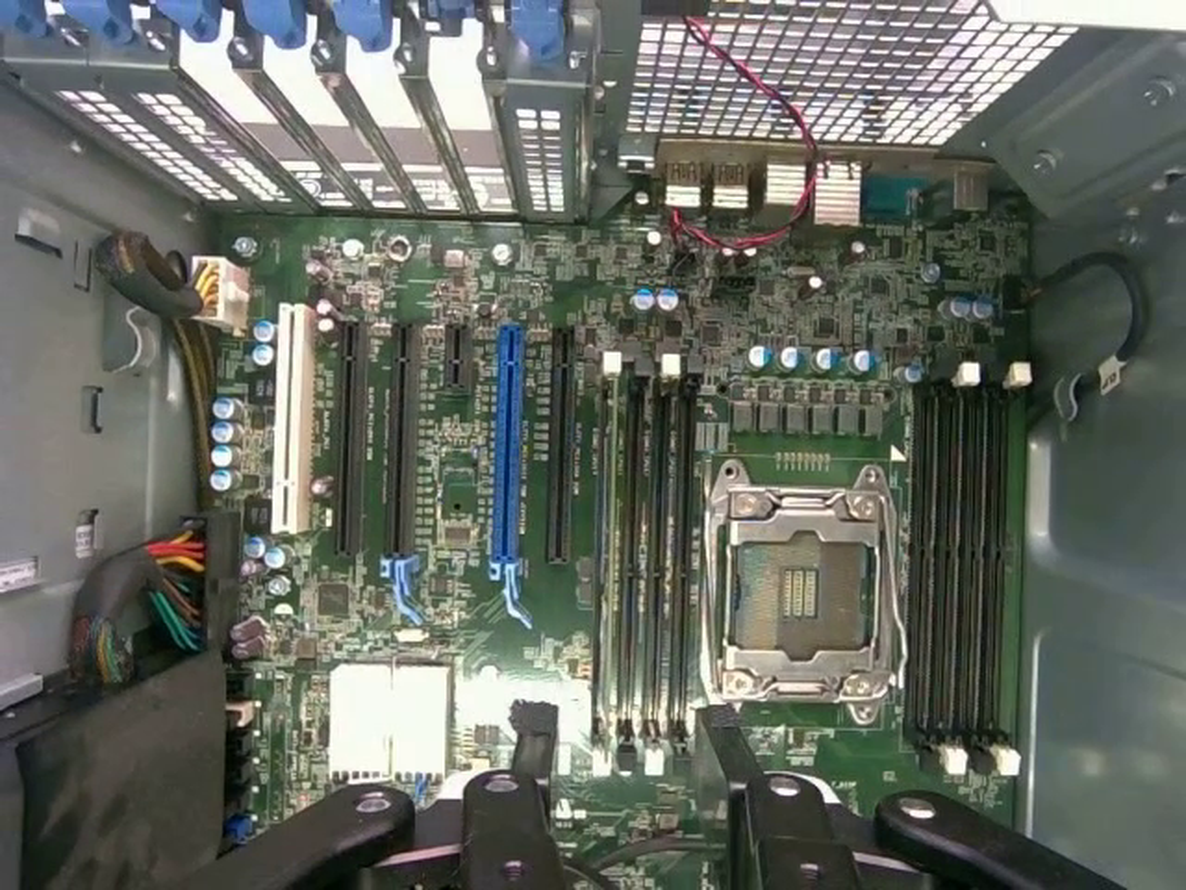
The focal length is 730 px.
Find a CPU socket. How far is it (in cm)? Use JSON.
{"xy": [801, 616], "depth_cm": 28.6}
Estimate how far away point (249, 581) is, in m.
0.28
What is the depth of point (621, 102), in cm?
22.9
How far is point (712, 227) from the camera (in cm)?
28.9
